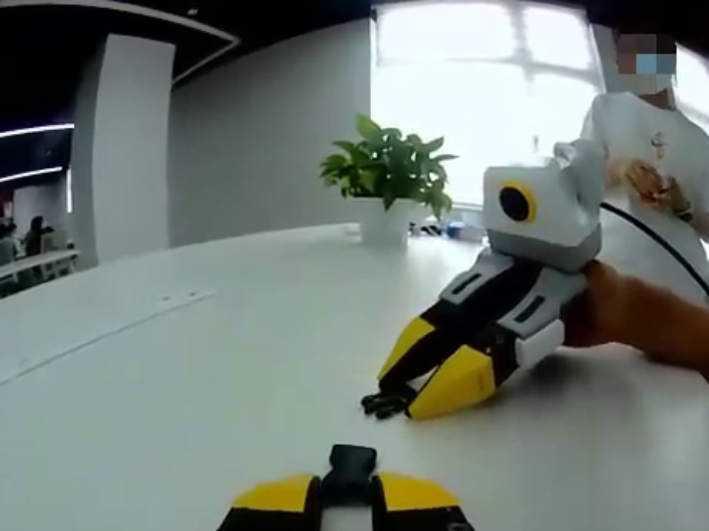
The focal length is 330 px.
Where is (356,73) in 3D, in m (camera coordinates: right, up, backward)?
(0.035, 1.503, -2.215)

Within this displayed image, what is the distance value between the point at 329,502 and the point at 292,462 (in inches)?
1.21

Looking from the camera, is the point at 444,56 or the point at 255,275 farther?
the point at 444,56

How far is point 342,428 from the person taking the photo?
0.151 m

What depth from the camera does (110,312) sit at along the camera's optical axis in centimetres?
31.8

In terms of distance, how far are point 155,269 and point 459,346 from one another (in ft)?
1.947

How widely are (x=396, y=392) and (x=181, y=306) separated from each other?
11.13 inches

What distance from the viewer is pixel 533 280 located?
20.5cm

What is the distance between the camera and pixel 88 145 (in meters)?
1.619

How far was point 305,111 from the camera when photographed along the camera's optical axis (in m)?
2.409

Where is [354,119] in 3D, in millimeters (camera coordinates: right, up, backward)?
(13, 1107, -2290)

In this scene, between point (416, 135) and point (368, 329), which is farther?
point (416, 135)

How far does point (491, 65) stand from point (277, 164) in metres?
1.866

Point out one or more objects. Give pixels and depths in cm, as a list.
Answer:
- buckle (349, 468): 10.8 cm
- white table (105, 446): 11.2 cm
- potted plant (390, 172): 80.7 cm

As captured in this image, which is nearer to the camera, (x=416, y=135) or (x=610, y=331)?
(x=610, y=331)

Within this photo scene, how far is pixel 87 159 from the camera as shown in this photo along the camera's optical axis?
1.652 m

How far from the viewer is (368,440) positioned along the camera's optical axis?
143 millimetres

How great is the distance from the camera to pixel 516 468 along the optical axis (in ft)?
0.385
